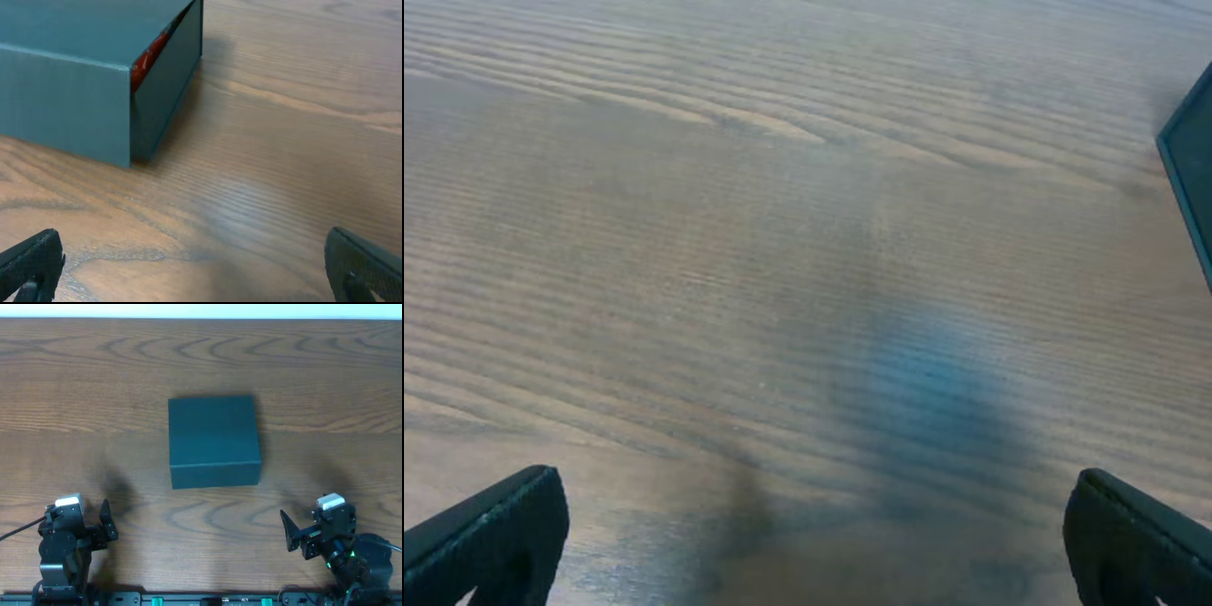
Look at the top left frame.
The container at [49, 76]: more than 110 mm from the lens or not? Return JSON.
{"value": true}

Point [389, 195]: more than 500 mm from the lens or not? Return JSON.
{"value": false}

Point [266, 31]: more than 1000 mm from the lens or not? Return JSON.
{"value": false}

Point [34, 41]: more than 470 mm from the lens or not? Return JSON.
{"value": false}

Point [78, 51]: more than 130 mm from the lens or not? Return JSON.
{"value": true}

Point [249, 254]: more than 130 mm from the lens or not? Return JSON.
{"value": true}

